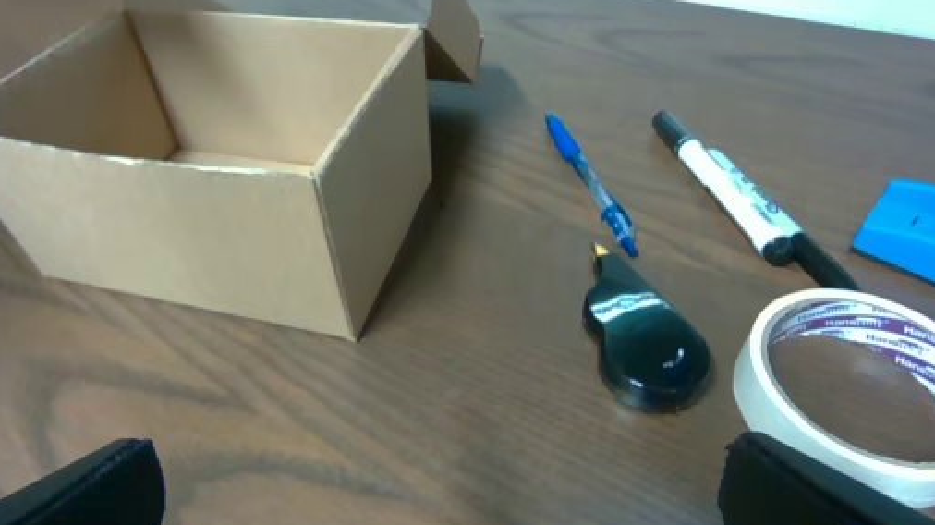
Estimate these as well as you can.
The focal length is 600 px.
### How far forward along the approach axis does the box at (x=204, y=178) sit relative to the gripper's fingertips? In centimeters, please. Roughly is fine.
16

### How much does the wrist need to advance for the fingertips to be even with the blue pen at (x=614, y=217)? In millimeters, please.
241

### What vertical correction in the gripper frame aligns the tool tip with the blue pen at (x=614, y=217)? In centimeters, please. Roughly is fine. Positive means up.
-4

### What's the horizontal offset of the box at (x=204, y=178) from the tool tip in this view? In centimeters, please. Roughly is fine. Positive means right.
-9

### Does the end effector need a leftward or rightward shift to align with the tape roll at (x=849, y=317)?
right

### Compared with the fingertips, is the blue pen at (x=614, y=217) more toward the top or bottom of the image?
top

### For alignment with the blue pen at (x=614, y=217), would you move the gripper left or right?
right

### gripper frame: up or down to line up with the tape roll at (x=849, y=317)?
down

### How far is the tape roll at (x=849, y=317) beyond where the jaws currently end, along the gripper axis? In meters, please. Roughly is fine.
0.16

